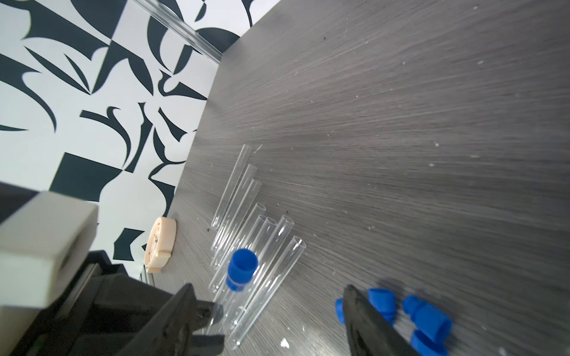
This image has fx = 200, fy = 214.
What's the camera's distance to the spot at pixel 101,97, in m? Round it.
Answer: 0.58
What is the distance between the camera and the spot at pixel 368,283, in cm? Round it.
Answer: 15
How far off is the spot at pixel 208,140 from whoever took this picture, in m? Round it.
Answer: 0.57
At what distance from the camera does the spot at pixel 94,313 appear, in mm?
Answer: 121
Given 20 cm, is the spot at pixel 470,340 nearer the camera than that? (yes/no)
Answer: yes
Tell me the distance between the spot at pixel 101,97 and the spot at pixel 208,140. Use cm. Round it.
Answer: 33
